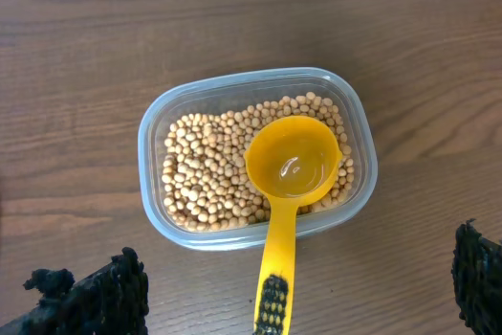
Compute the lateral displacement of the bowl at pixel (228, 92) from the center of the fingertips. I need it in inches. 1.8 in to the left
up or down in the cam view to aim at the bowl up
Would the hand remain short of the bowl following a 14 in forward move along its axis? no
Give me the fingertip distance to the yellow scoop. I need it in inches. approximately 5.8 in
